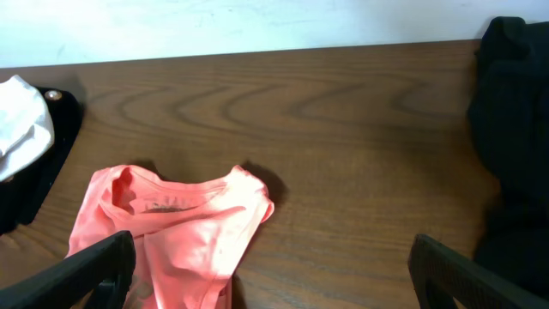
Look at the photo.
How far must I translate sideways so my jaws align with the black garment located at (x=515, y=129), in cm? right by 24.0
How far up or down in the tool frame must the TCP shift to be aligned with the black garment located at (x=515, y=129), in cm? down by 2.1
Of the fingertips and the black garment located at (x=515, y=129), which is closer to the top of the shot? the black garment located at (x=515, y=129)
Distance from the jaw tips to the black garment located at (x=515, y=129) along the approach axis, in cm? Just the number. 18.8
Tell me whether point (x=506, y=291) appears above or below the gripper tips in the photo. below
